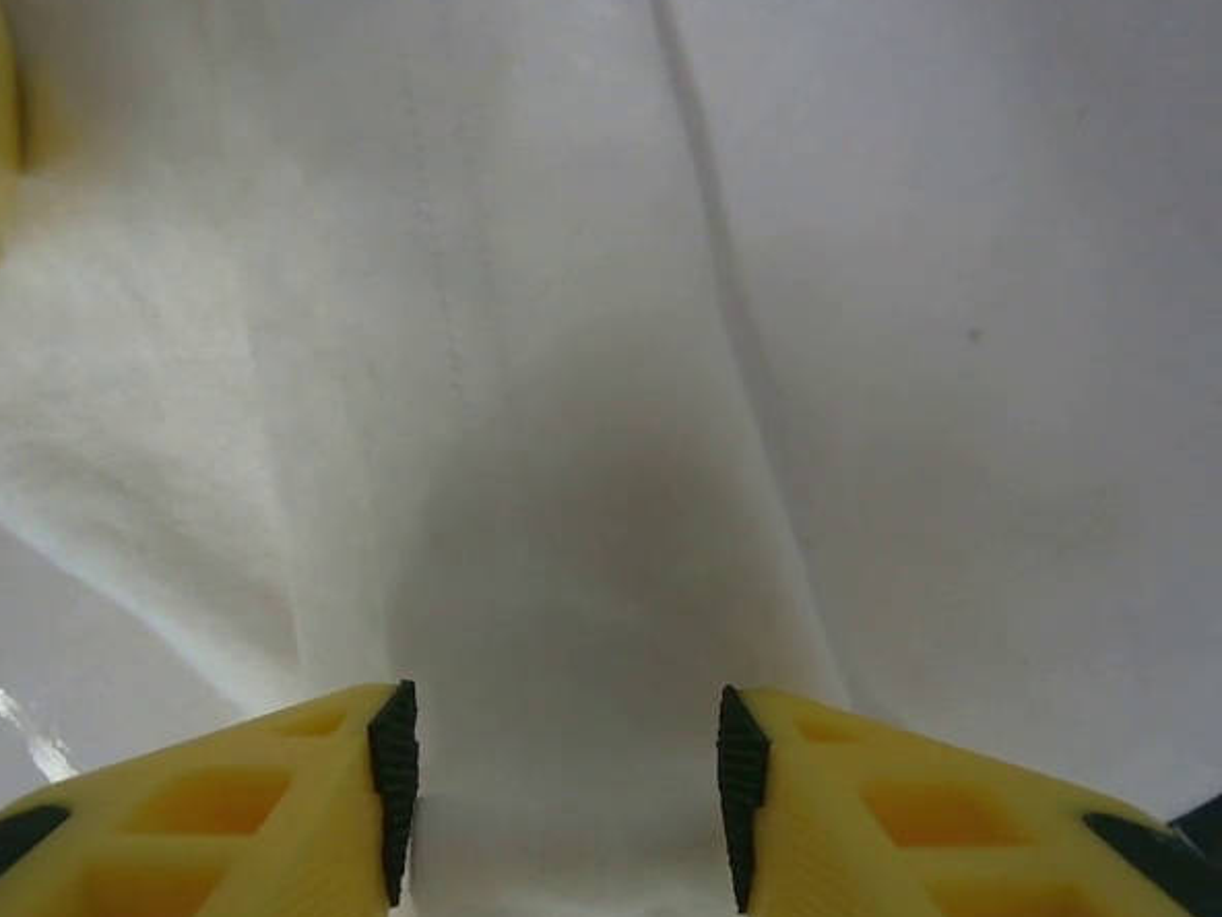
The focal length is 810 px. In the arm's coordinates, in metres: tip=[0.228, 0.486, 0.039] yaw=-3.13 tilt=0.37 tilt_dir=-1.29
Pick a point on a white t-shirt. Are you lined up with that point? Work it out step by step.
White t-shirt: pixel (521, 352)
Spot straight below the gripper: (583, 657)
Error right in the picture: about -0.010 m
Error up in the picture: about 0.043 m
Picture right, in the arm's axes = (cos(yaw), sin(yaw)) = (cos(-3.13), sin(-3.13)) = (-1.000, -0.012)
Picture up, in the arm's axes = (-sin(yaw), cos(yaw)) = (0.012, -1.000)
Move = error right * picture right + error up * picture up = -0.010 * (-1.000, -0.012) + 0.043 * (0.012, -1.000) = (0.011, -0.043) m
Target = tip + move = (0.228, 0.486) + (0.011, -0.043) = (0.239, 0.443) m
Length of the move = sqrt(0.011^2 + (-0.043)^2) = 0.044 m
Lined up (within 0.02 m)? 0.044 >= 0.02, so no
